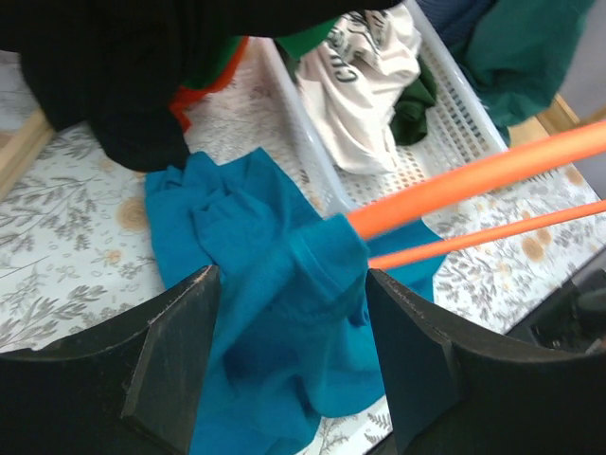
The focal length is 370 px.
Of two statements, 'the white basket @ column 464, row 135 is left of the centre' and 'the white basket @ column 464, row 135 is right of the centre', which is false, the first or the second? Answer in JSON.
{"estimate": "the first"}
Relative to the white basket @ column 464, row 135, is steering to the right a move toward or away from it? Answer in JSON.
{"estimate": "toward"}
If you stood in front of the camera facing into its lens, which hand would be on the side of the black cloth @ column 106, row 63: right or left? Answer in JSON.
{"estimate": "right"}
